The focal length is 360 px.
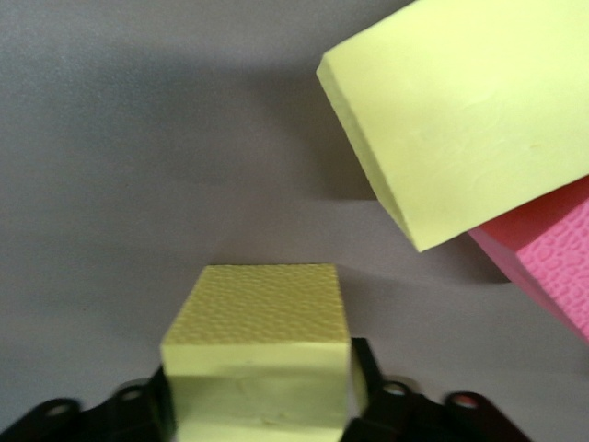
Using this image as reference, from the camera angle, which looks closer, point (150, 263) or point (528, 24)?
point (528, 24)

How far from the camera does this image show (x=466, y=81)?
89mm

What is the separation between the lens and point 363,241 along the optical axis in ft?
0.539

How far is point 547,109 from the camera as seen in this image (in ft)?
0.297

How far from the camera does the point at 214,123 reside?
149 millimetres

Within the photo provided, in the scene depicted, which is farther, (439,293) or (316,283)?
(439,293)

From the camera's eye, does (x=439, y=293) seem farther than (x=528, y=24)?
Yes

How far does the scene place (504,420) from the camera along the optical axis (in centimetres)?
9.5

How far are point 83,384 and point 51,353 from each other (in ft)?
0.079

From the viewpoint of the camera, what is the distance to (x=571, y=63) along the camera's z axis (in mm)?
87

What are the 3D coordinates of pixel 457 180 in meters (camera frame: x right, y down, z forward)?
(0.044, -0.011, 0.096)

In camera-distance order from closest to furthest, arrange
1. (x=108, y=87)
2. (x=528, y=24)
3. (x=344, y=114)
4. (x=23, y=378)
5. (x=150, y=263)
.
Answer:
(x=528, y=24)
(x=344, y=114)
(x=108, y=87)
(x=150, y=263)
(x=23, y=378)

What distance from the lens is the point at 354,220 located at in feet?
0.529

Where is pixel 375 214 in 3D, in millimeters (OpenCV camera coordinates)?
(36, -4, 160)

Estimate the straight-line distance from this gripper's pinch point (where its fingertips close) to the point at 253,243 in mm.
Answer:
51

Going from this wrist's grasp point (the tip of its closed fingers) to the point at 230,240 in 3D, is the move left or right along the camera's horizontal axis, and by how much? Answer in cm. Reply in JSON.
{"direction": "left", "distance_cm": 2.0}

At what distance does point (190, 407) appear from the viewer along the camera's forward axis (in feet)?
0.391

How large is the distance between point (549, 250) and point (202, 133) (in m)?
0.131

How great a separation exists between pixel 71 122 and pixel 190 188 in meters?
0.056

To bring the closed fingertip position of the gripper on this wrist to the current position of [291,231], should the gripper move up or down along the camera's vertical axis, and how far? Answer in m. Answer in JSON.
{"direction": "up", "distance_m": 0.056}

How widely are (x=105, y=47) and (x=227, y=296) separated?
0.362 feet

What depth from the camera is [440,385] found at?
0.189 meters

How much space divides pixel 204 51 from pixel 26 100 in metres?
0.079

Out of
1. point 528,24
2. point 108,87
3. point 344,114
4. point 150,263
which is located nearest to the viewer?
point 528,24

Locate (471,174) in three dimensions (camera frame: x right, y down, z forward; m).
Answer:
(0.047, -0.013, 0.096)

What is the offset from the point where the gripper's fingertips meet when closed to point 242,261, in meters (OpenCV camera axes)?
(-0.015, -0.042, 0.004)

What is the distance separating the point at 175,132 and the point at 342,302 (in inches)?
4.32
